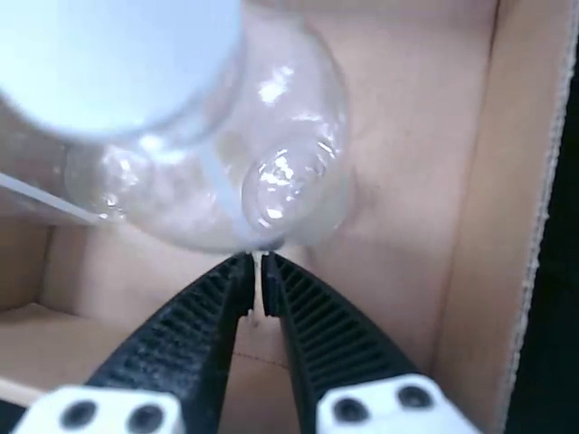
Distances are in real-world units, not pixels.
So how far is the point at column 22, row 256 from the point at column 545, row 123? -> 0.169 m
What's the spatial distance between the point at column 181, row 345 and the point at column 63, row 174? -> 0.090 m
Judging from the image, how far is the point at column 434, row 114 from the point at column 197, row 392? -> 0.113 m
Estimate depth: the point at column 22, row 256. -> 0.150 m
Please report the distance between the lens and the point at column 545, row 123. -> 0.095 m
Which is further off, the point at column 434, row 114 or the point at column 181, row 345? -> the point at column 434, row 114
